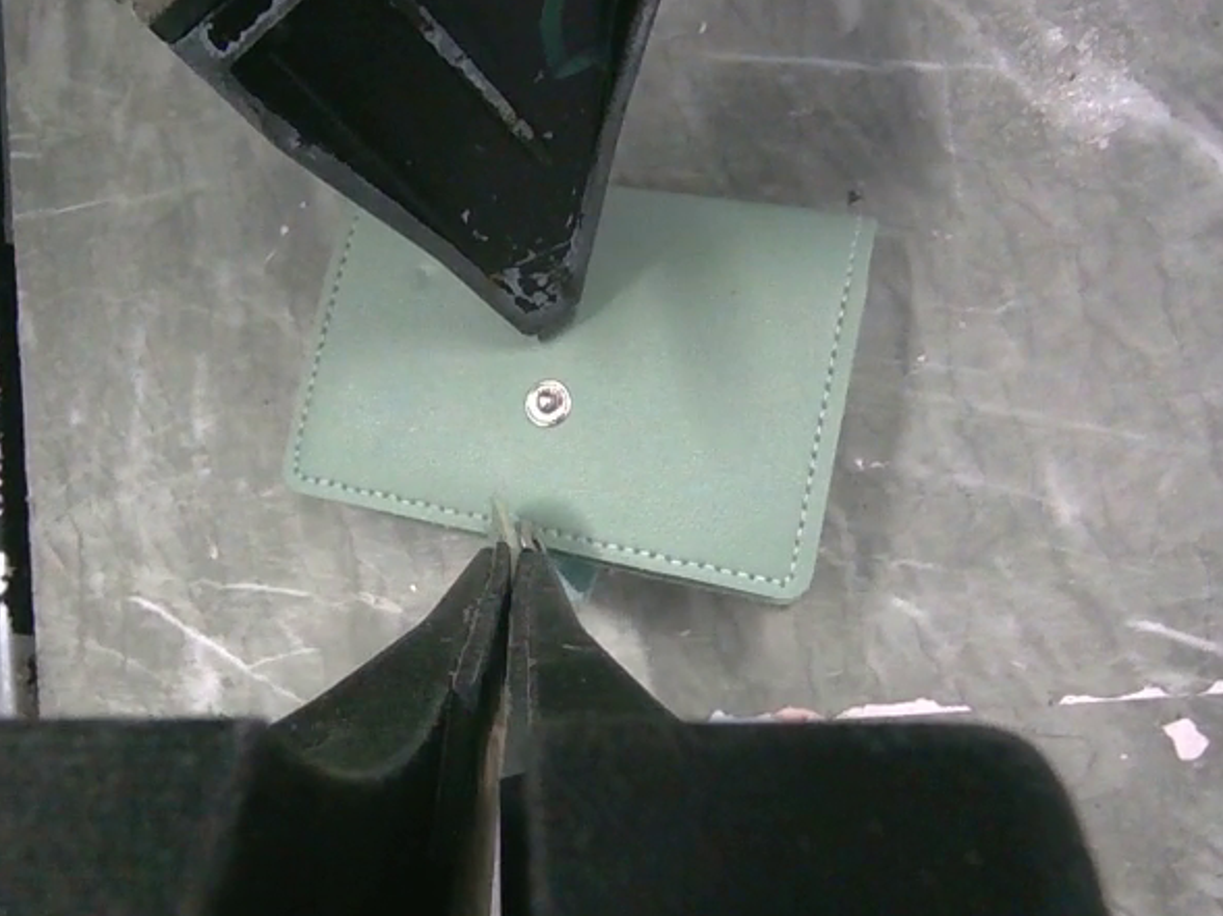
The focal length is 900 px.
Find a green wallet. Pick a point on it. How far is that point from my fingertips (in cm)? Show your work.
Where the fingertips would meet: at (510, 574), depth ≈ 14.9 cm
Green wallet: at (642, 428), depth ≈ 17.0 cm
Forward = object depth - fingertip depth = 17.0 - 14.9 = 2.1 cm
Right of the fingertips ≈ 2.4 cm
Down from the fingertips ≈ -2.5 cm
Distance = √(forward² + right² + down²) = √(2.1² + 2.4² + (-2.5)²) = 4.1 cm
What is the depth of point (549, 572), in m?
0.14
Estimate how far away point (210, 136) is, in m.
0.23
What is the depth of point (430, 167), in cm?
13.3
